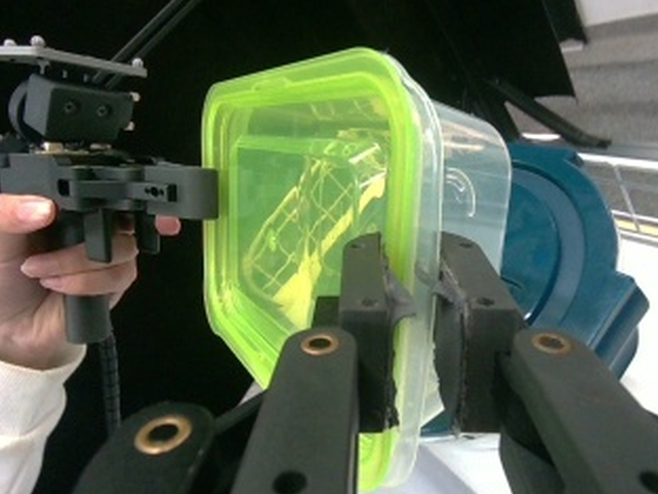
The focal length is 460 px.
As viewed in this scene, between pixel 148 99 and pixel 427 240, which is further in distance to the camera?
pixel 148 99

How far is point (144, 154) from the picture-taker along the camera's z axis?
3.657ft

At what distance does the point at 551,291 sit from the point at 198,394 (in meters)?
1.424

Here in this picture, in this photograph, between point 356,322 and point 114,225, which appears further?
point 114,225

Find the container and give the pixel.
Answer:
(314,192)

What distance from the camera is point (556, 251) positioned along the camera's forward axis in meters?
0.171

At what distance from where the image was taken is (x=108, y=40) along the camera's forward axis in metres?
1.024

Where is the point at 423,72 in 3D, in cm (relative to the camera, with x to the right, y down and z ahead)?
(30.2, -55.5, 142.7)

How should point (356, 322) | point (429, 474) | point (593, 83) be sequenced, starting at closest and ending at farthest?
point (356, 322)
point (429, 474)
point (593, 83)

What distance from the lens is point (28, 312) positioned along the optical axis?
0.988 feet

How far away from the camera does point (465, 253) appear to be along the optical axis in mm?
96

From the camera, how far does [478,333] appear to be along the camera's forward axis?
0.233ft

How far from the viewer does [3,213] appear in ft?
0.778

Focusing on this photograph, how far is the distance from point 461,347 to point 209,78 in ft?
3.909

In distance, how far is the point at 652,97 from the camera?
4.582 ft

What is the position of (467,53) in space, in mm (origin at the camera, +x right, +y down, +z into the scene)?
(424, -591, 1357)

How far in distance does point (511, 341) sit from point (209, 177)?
0.177 metres

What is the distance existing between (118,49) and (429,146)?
3.719 ft
